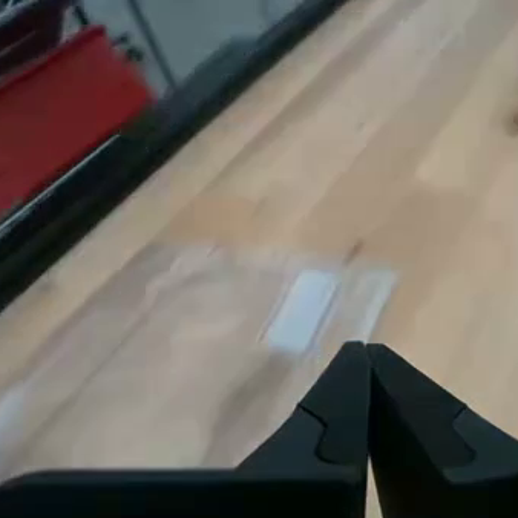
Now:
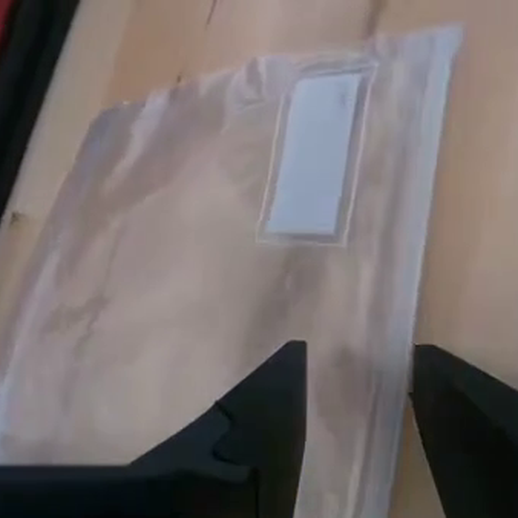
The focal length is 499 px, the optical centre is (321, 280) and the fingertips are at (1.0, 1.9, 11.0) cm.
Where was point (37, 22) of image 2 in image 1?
[128, 171]
